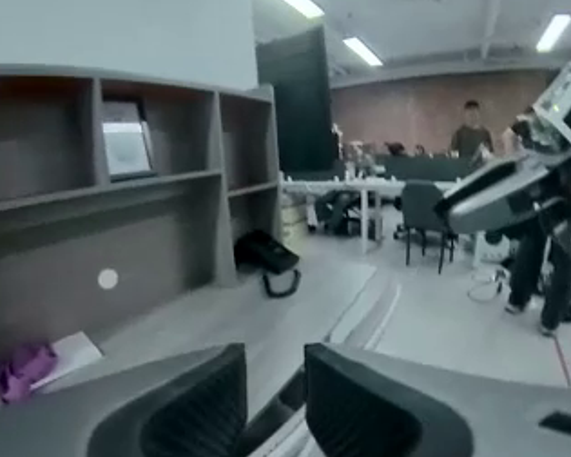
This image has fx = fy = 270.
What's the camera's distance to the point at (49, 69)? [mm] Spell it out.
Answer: Three hundred twenty-seven millimetres
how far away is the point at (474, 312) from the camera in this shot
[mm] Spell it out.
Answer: One thousand six hundred forty-six millimetres
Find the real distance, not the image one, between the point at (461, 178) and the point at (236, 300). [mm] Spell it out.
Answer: Two thousand two hundred sixty-two millimetres
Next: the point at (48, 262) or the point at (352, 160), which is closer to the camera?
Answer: The point at (48, 262)
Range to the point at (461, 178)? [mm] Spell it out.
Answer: Two thousand one hundred twenty-seven millimetres
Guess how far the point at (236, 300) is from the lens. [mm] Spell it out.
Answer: Seven hundred eleven millimetres
